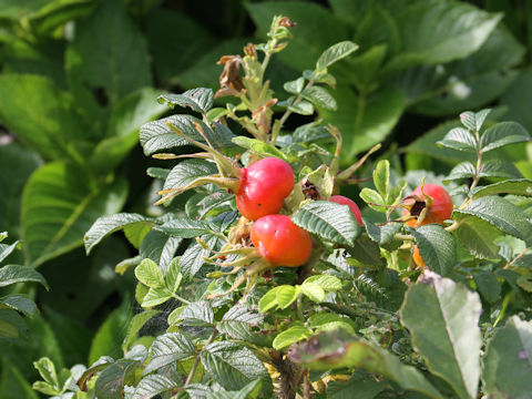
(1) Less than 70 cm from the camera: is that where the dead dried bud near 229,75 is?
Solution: yes
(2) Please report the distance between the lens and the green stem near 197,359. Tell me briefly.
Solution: Its depth is about 39.0 cm.
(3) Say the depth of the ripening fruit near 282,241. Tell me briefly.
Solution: It's 37.4 cm away.
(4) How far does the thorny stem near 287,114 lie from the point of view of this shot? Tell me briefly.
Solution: It's roughly 45.6 cm from the lens.
